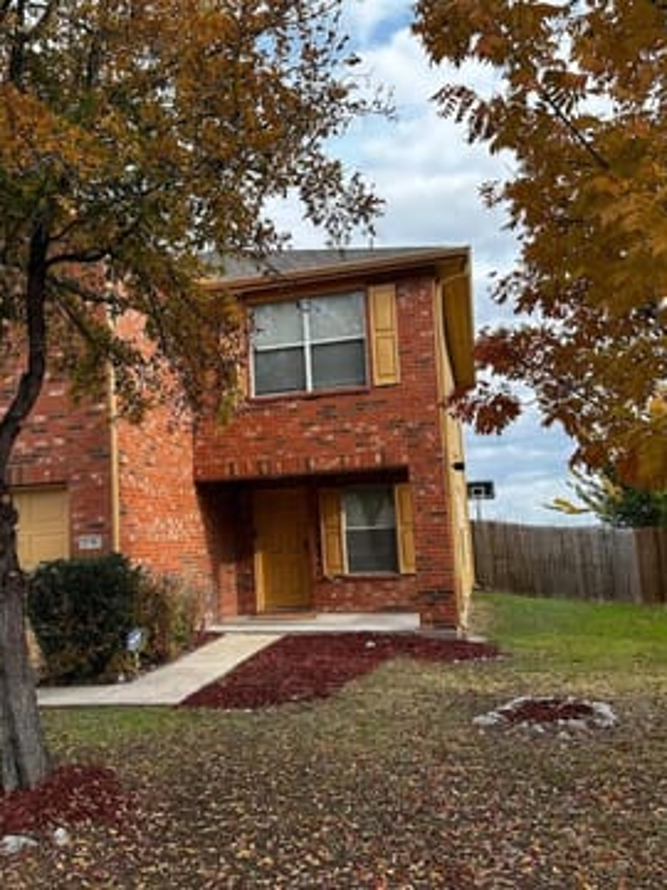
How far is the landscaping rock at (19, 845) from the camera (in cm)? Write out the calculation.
Endpoints: (0, 845), (38, 843)
True span: about 20.9 cm
Span in the image = sqrt((38 - 0)^2 + (845 - 843)^2) = 38 px
Focal length: about 860 px
Depth = focal length * true span / span in the image = 860 * 20.9 / 38 = 473.0 cm
